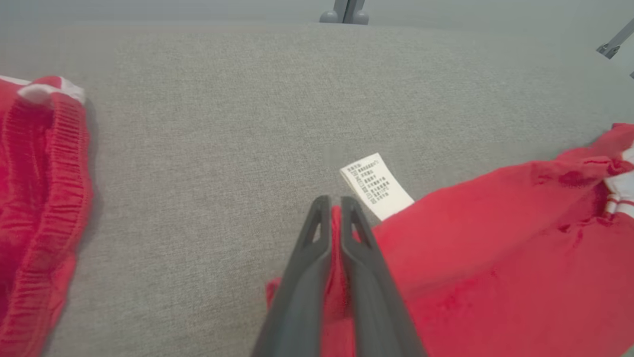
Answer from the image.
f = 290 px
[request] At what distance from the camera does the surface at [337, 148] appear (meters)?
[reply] 0.218 m.
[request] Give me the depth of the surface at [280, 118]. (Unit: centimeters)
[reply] Looks like 22.7 cm.
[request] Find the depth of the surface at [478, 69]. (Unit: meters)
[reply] I'd say 0.328 m.
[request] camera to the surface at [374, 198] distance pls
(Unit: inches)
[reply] About 7.6 in from the camera.
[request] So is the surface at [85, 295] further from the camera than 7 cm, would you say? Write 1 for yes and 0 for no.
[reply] 1
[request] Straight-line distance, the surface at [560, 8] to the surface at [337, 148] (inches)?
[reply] It's about 35.8 in.
